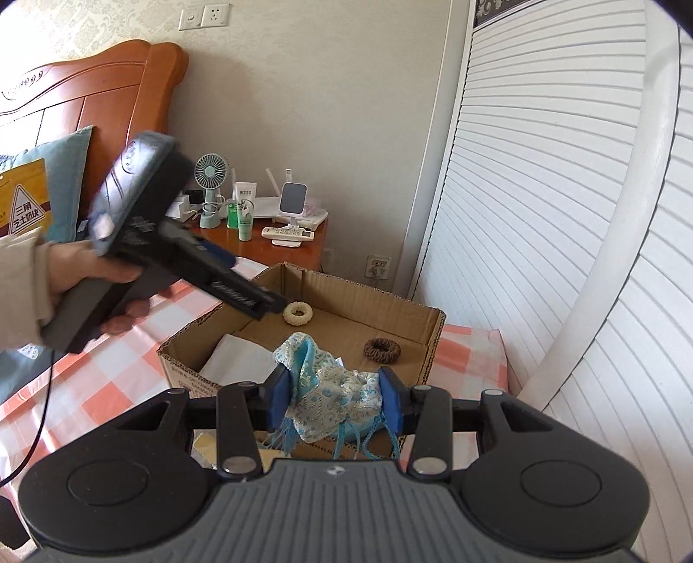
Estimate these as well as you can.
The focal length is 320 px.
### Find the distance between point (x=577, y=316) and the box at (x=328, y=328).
The Euclidean distance from point (x=577, y=316) to the box at (x=328, y=328) measures 13.0 inches.

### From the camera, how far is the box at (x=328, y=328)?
From the lens, the box at (x=328, y=328) is about 18.2 inches away.

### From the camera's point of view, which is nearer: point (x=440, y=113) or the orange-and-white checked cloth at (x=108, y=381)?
In the depth comparison of point (x=440, y=113) and the orange-and-white checked cloth at (x=108, y=381), the closer one is the orange-and-white checked cloth at (x=108, y=381).

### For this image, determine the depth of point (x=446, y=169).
Seen from the camera, point (x=446, y=169) lies at a depth of 34.9 inches.

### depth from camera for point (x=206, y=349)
Along the camera's viewing axis, point (x=206, y=349) is 14.6 inches out.

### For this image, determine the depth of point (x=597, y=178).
Point (x=597, y=178) lies at roughly 11.0 inches from the camera.

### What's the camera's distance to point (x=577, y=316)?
The camera sees point (x=577, y=316) at a depth of 11.0 inches.

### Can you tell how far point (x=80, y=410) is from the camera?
The camera sees point (x=80, y=410) at a depth of 11.2 inches.

